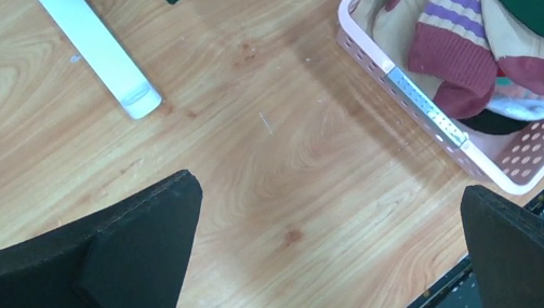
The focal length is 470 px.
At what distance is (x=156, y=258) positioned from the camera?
0.397ft

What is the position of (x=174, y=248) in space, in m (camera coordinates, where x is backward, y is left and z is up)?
(-0.134, 0.026, -0.026)

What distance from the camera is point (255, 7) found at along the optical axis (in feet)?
1.41

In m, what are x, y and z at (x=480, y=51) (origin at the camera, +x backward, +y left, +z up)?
(-0.348, -0.165, 0.081)

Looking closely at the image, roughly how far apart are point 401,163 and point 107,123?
265mm

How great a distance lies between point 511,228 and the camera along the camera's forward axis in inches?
4.02

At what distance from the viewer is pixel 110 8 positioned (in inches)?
16.86

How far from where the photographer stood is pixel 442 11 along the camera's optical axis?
36.6 cm

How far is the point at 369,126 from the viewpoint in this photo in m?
0.43

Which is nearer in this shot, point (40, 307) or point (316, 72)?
point (40, 307)

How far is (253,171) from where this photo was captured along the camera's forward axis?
0.42m

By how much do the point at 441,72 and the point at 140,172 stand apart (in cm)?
26.9

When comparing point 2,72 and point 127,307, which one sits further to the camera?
point 2,72

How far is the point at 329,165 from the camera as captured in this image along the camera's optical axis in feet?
1.40

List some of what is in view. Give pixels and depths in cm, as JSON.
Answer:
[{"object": "rack", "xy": [83, 27], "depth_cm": 40.5}, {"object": "wooden table", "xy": [241, 135], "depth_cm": 42.6}]

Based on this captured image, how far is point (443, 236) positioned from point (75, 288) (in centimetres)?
39.5

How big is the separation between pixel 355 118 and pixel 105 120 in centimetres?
22.1
